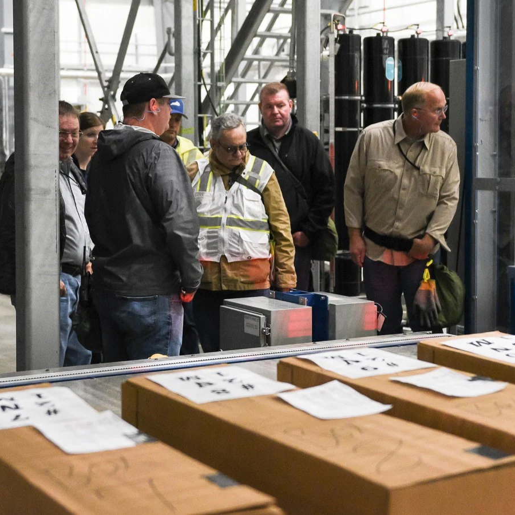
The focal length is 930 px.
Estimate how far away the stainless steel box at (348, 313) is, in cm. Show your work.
Edge pixels: (328, 320), (380, 320)
True size ~ 16.1 cm
Size in the image = 380 - 328 = 52 px
Depth = focal length * true size / size in the image = 930 * 16.1 / 52 = 287.9 cm
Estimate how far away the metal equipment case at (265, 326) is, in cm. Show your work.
Edge pixels: (220, 325), (312, 317)
True size ~ 27.6 cm
Size in the image = sqrt((312 - 220)**2 + (325 - 317)**2) = 92 px
Depth = focal length * true size / size in the image = 930 * 27.6 / 92 = 279.0 cm
